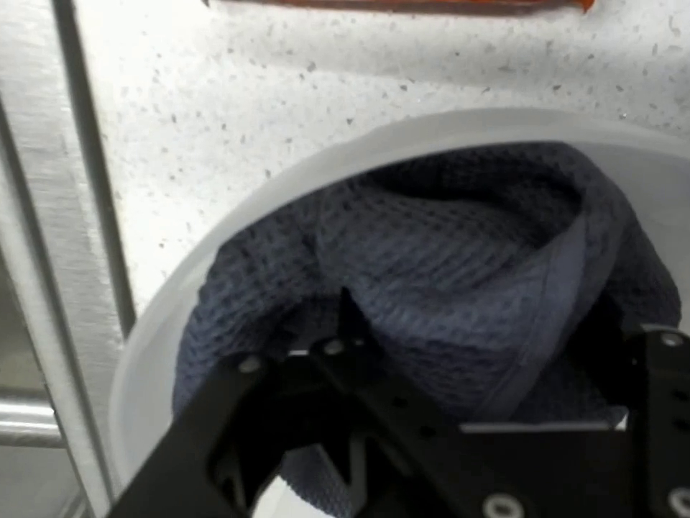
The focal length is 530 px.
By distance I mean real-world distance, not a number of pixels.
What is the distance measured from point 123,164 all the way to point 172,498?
145 millimetres

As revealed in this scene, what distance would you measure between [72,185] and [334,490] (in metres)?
0.144

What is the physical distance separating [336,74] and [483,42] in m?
0.048

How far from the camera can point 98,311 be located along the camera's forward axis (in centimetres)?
22.9

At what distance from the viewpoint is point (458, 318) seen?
4.66 inches

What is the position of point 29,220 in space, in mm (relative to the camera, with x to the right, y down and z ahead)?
(-121, -15, 209)

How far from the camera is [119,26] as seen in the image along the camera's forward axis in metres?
0.173

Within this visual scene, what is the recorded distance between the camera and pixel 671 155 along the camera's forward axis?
0.174m

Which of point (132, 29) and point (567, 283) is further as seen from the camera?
point (132, 29)

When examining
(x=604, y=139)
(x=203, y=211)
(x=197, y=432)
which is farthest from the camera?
(x=203, y=211)

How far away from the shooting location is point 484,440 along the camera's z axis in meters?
0.090

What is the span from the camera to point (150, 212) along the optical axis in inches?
8.09

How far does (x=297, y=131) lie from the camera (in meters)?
0.184

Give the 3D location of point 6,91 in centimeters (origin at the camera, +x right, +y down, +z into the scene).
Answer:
(-11.3, -5.6, 18.4)

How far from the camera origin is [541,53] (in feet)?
0.541

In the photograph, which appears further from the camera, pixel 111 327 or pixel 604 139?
pixel 111 327

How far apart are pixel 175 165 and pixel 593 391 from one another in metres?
0.157
